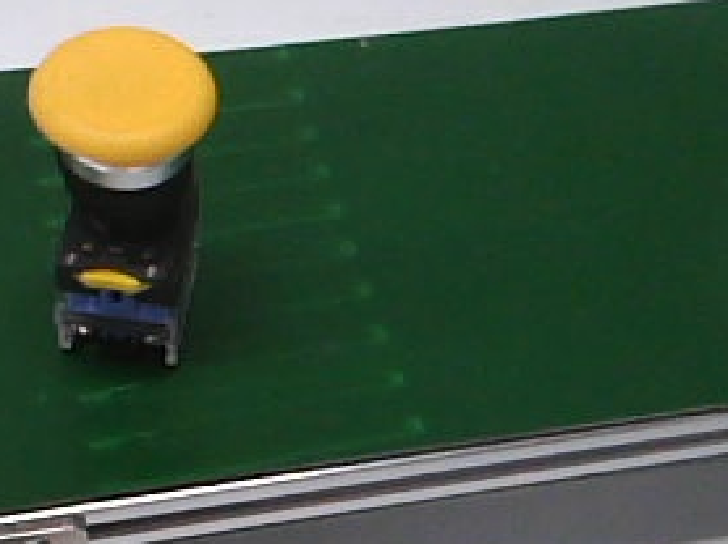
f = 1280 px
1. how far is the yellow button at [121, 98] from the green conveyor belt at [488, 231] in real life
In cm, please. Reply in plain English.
The distance from the green conveyor belt at [488, 231] to the yellow button at [121, 98] is 12.5 centimeters.
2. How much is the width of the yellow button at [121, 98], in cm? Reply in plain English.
To grasp the yellow button at [121, 98], the gripper must open about 3.8 centimeters.
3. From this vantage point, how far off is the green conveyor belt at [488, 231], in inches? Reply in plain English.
From the lens, the green conveyor belt at [488, 231] is about 13.7 inches away.
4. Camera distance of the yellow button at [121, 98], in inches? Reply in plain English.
In camera coordinates, the yellow button at [121, 98] has a depth of 10.4 inches.
